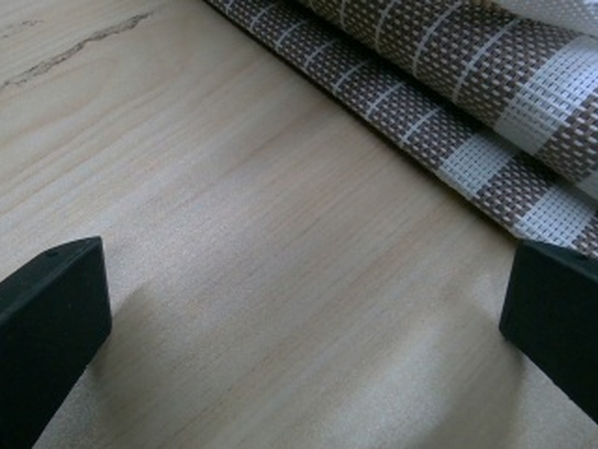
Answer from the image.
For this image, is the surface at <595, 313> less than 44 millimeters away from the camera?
No.

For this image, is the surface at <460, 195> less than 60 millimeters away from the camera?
No.

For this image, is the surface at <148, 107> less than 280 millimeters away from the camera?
Yes.

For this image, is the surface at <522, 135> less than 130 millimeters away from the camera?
Yes.

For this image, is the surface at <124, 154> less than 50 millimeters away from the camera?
No.

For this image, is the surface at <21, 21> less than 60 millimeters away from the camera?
No.

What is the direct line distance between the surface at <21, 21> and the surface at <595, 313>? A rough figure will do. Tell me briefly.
approx 186 millimeters

